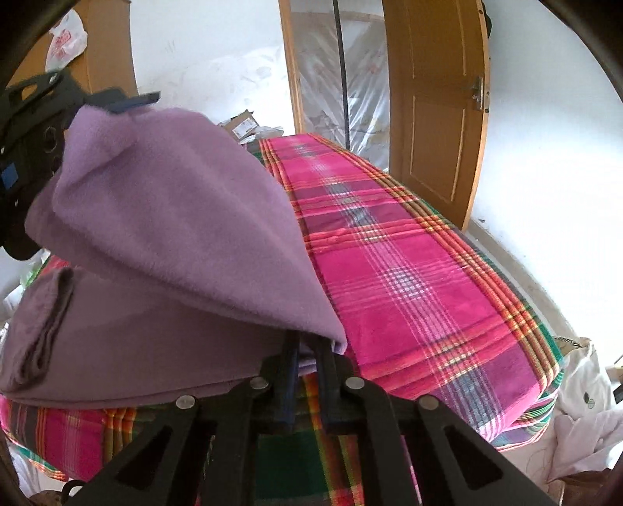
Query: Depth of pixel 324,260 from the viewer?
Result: Roughly 19.1 centimetres.
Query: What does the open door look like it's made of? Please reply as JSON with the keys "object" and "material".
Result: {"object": "door", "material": "wood"}
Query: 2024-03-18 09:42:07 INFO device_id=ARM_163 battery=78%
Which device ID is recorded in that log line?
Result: The device ID is ARM_163.
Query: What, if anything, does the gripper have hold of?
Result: A purple cloth
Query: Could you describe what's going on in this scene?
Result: A black gripper is holding a folded purple cloth above a bed covered in a bright pink plaid fabric. Behind it are white walls and an open brown door. Some pale fabric lies off to the right of the bed.
